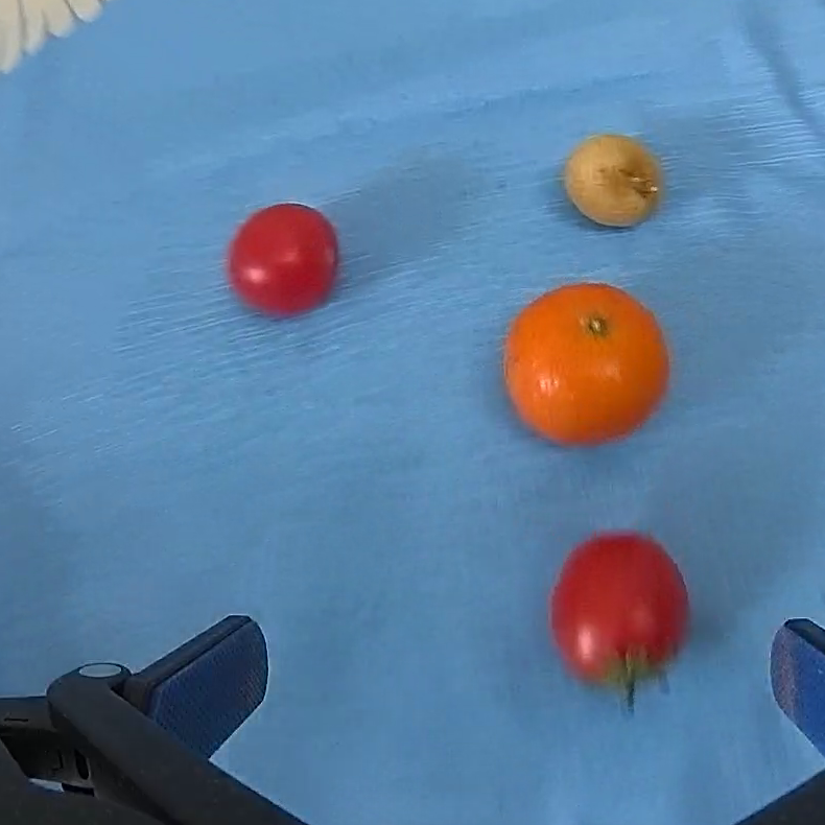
Input: From the camera's view, which side of the red tomato near 282,260 faces away from the small orange near 584,350, left or right, so a sideways reach there won't hit the small orange near 584,350?
A: right
B: left
Output: B: left
Input: From the camera's view, is the claim 'the red tomato near 282,260 is not left of the small orange near 584,350' mistaken?
A: yes
B: no
Output: A: yes
